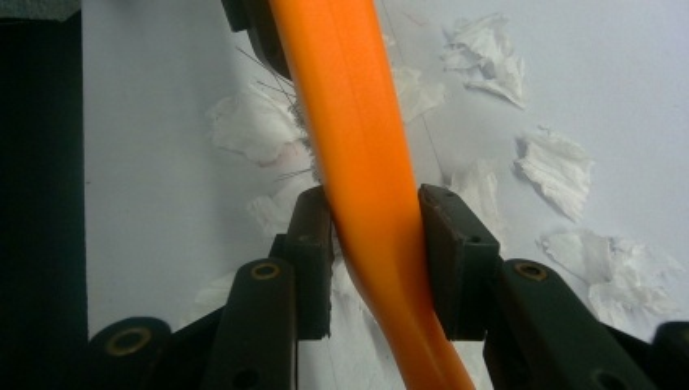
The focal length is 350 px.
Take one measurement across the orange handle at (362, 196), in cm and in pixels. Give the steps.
Physical size: about 2.2 cm
Edges: (329, 206), (414, 181)
Size in the image = sqrt((414 - 329)^2 + (206 - 181)^2) = 89 px
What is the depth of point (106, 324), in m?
0.166
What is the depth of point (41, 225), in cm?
18.1
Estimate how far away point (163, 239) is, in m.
0.182
